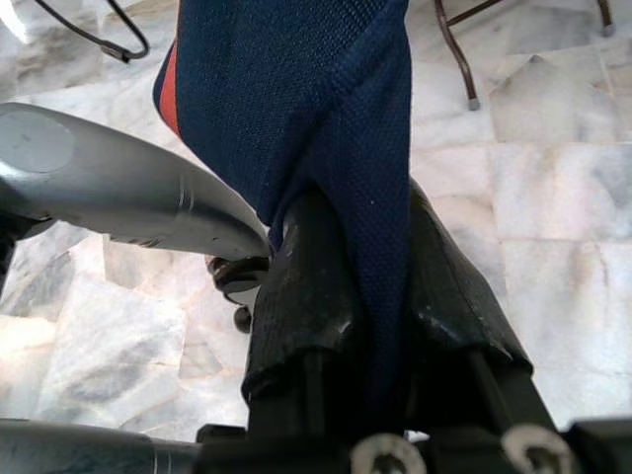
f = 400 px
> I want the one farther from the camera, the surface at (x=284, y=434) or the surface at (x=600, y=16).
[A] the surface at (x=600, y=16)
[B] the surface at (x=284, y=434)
A
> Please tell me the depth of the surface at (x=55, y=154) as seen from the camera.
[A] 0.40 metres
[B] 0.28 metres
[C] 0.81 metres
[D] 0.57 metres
B
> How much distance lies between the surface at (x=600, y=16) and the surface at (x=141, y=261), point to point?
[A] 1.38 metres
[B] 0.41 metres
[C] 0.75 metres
A
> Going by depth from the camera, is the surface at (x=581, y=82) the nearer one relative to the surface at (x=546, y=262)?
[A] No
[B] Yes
A
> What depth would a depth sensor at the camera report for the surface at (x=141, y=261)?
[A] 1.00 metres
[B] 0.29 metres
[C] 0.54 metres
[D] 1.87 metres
A
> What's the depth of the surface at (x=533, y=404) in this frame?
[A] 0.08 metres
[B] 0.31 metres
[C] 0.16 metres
A
